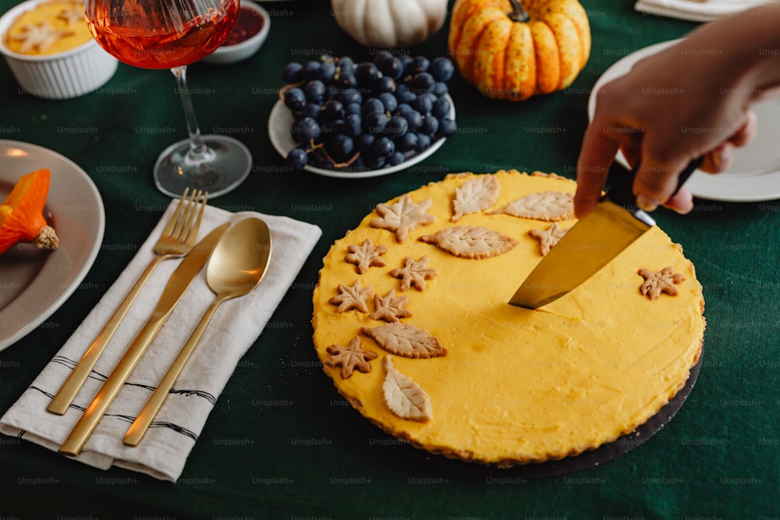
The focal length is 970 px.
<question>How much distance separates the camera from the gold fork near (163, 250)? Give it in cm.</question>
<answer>69.0 cm.</answer>
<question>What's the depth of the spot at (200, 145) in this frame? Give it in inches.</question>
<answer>30.6 in.</answer>
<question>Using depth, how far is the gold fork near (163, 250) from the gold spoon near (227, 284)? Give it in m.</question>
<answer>0.061 m.</answer>
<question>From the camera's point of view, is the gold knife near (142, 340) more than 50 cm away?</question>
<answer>Yep.</answer>
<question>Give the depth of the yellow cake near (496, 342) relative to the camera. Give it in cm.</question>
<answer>60.7 cm.</answer>
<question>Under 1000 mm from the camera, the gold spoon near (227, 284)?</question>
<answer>Yep.</answer>
